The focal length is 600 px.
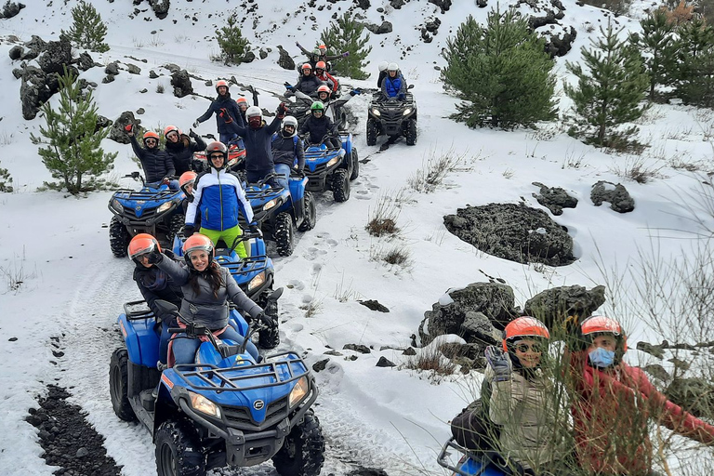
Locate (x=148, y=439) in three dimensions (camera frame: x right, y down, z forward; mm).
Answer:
(-1773, 1709, 5133)

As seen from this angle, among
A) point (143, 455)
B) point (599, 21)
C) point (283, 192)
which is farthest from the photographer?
point (599, 21)

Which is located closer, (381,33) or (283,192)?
(283,192)

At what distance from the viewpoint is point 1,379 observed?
5.88 m

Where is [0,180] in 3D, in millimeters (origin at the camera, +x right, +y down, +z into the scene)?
(-7771, -1246, 13172)

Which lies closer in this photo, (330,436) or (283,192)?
(330,436)

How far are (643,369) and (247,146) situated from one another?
8183 millimetres

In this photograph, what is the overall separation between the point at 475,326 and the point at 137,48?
84.6 feet

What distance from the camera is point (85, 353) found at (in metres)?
6.65

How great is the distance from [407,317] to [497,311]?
1135mm

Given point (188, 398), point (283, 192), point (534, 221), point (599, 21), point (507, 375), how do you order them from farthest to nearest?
point (599, 21) → point (534, 221) → point (283, 192) → point (188, 398) → point (507, 375)

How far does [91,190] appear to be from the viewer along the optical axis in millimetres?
12680

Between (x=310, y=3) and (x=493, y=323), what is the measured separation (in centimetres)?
2905

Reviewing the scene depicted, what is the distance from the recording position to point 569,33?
28.6 m

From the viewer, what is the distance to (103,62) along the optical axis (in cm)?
2006

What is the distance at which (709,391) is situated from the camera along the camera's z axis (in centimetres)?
279

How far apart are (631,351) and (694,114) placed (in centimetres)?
1745

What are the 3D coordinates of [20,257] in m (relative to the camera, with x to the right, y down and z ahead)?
(-5.16, 0.31, 9.27)

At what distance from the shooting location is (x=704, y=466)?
2.60m

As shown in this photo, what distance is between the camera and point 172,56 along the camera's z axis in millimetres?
26703

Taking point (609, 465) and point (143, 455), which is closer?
point (609, 465)

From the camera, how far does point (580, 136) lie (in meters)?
15.2

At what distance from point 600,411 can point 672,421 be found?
30 centimetres
